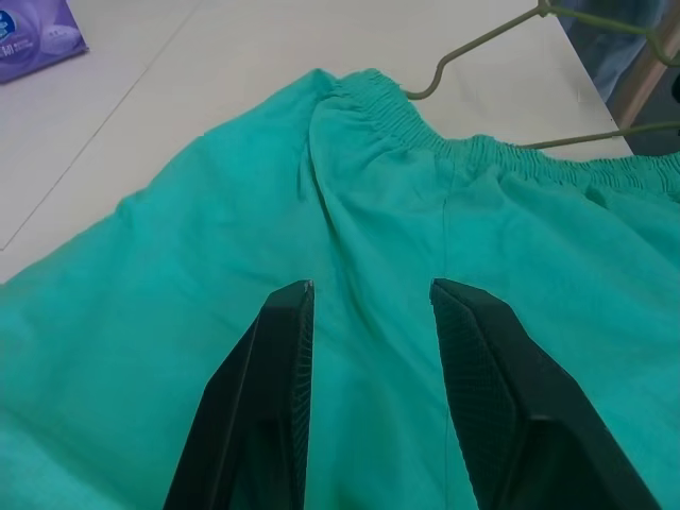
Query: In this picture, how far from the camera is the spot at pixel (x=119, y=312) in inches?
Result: 7.1 inches
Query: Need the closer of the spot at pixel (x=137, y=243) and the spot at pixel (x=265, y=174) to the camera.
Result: the spot at pixel (x=137, y=243)
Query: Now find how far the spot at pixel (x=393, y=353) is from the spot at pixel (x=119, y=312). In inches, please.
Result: 4.7 inches
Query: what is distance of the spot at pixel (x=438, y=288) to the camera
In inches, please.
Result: 4.2 inches
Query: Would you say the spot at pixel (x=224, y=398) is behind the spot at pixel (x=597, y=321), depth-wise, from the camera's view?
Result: nope
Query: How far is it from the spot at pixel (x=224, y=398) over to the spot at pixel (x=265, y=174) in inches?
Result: 7.0 inches
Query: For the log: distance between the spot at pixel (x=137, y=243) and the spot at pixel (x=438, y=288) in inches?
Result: 6.1 inches
